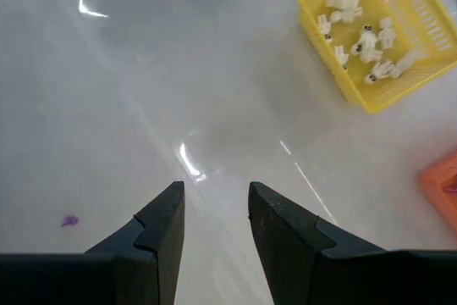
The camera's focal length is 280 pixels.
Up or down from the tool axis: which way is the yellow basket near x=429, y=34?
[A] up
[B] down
[A] up
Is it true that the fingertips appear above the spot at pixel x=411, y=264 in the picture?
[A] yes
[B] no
[A] yes
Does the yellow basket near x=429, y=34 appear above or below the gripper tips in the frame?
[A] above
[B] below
[A] above
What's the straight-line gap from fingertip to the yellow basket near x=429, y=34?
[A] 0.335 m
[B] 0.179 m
[A] 0.335 m
